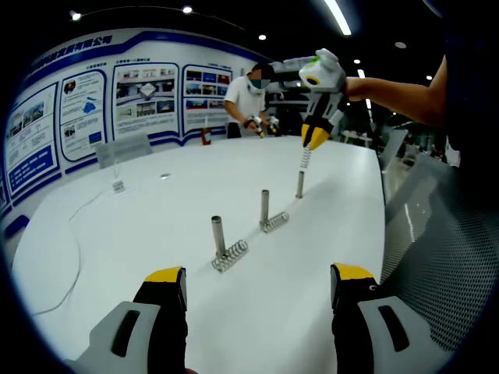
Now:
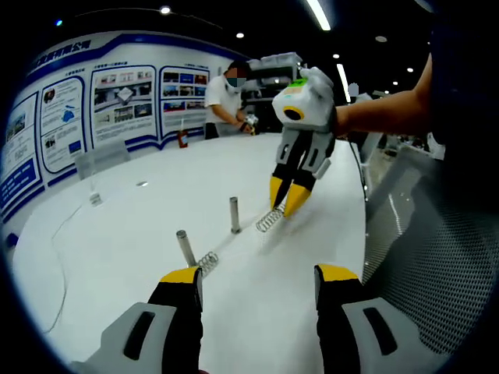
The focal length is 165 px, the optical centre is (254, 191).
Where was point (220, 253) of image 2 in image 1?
[248, 243]
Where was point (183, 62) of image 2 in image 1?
[206, 62]
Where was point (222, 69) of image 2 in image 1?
[245, 70]
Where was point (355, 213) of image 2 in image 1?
[375, 215]
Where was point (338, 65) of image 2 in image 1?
[359, 71]
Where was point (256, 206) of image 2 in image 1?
[283, 202]
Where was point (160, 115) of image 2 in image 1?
[182, 112]
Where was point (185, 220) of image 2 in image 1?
[212, 209]
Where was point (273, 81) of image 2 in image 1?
[295, 84]
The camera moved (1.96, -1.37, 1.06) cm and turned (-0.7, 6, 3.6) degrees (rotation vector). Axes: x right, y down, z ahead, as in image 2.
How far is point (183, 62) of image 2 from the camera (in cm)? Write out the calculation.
Match in image 1: (206, 62)
Lens distortion: too large to triangulate
Estimated depth ~ 178.1 cm
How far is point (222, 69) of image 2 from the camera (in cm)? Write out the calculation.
Match in image 1: (245, 70)
Lens distortion: too large to triangulate
Estimated depth ~ 245.5 cm
